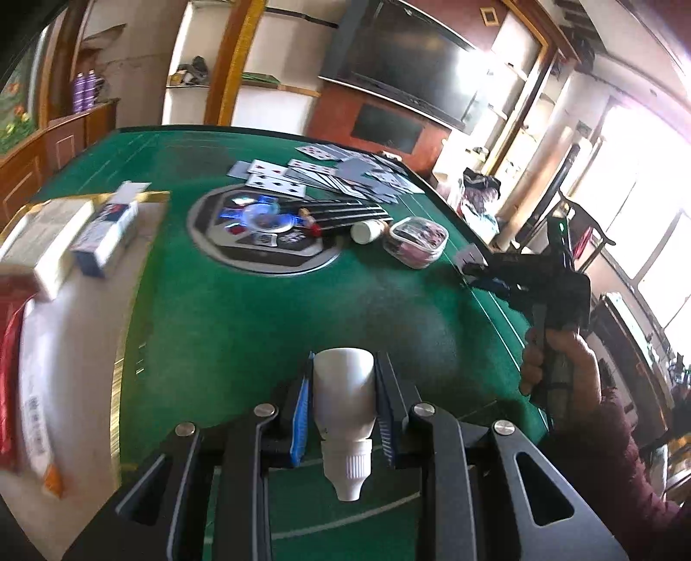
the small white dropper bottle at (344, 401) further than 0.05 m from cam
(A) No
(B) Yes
(B) Yes
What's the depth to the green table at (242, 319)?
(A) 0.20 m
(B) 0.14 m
(A) 0.20 m
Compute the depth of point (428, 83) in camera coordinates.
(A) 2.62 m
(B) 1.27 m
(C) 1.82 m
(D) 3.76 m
(B) 1.27 m
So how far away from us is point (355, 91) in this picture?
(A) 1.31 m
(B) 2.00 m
(A) 1.31 m
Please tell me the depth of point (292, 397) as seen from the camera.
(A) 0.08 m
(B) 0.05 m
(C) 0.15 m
(A) 0.08 m
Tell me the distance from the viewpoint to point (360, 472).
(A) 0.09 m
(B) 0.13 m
(A) 0.09 m
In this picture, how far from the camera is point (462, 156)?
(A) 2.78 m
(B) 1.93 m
(B) 1.93 m
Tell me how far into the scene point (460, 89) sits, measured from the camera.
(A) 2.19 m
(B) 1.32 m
(B) 1.32 m
